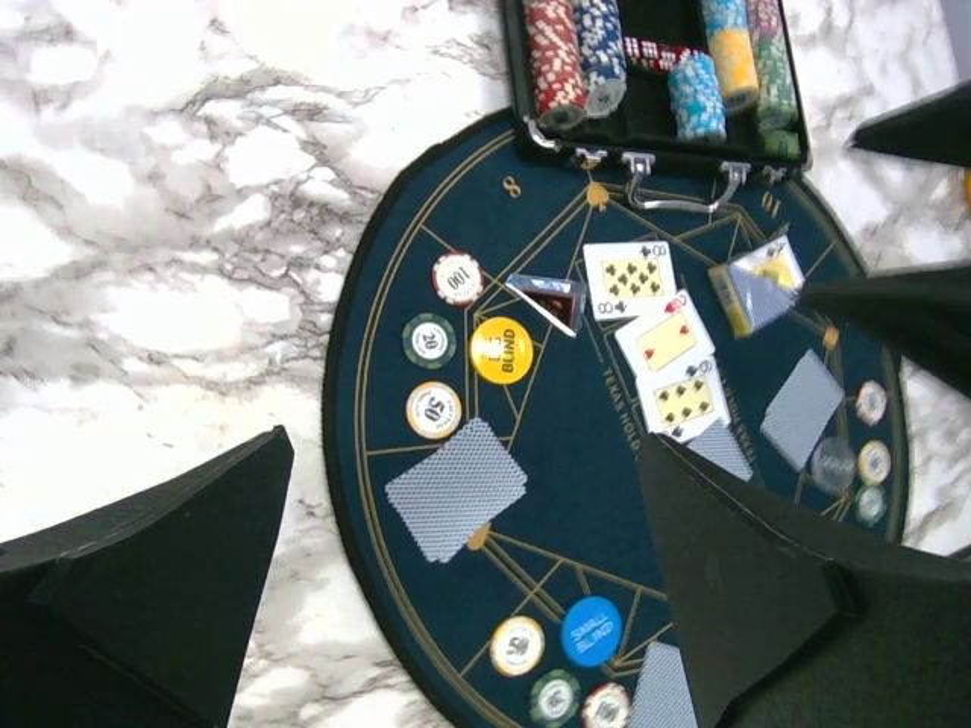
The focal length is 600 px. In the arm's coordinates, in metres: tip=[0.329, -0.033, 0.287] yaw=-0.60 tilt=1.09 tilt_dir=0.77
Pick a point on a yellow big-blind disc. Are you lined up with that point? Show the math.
Yellow big-blind disc: pixel (501, 348)
Where the gripper would land if it went straight down: (330, 467)
Gap right in the image ≈ 0.119 m
Gap up in the image ≈ 0.090 m
Image right, in the arm's axes = (cos(yaw), sin(yaw)) = (cos(-0.60), sin(-0.60)) = (0.825, -0.565)
Image up, in the arm's axes = (-sin(yaw), cos(yaw)) = (0.565, 0.825)
Move = gap right · image right + gap up · image up = 0.119 · (0.825, -0.565) + 0.090 · (0.565, 0.825) = (0.149, 0.007) m
Target = tip + move = (0.329, -0.033) + (0.149, 0.007) = (0.478, -0.026) m
Distance to move = √(0.149² + 0.007²) = 0.149 m
Lined up (within 0.02 m)? 0.149 ≥ 0.02, so no
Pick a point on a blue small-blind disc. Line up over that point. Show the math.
Blue small-blind disc: pixel (592, 633)
Where the gripper would land if it went straight down: (330, 467)
Gap right in the image ≈ 0.200 m
Gap up in the image ≈ -0.122 m
Image right, in the arm's axes = (cos(yaw), sin(yaw)) = (cos(-0.60), sin(-0.60)) = (0.825, -0.565)
Image up, in the arm's axes = (-sin(yaw), cos(yaw)) = (0.565, 0.825)
Move = gap right · image right + gap up · image up = 0.200 · (0.825, -0.565) + (-0.122) · (0.565, 0.825) = (0.096, -0.214) m
Target = tip + move = (0.329, -0.033) + (0.096, -0.214) = (0.425, -0.247) m
Distance to move = √(0.096² + (-0.214)²) = 0.235 m
Already lined up (within 0.02 m)? 0.235 ≥ 0.02, so no
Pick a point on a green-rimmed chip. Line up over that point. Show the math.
Green-rimmed chip: pixel (430, 334)
Where the gripper would land if it went straight down: (330, 467)
Gap right in the image ≈ 0.064 m
Gap up in the image ≈ 0.096 m
Image right, in the arm's axes = (cos(yaw), sin(yaw)) = (cos(-0.60), sin(-0.60)) = (0.825, -0.565)
Image up, in the arm's axes = (-sin(yaw), cos(yaw)) = (0.565, 0.825)
Move = gap right · image right + gap up · image up = 0.064 · (0.825, -0.565) + 0.096 · (0.565, 0.825) = (0.107, 0.043) m
Target = tip + move = (0.329, -0.033) + (0.107, 0.043) = (0.436, 0.010) m
Distance to move = √(0.107² + 0.043²) = 0.115 m
Already lined up (within 0.02 m)? 0.115 ≥ 0.02, so no
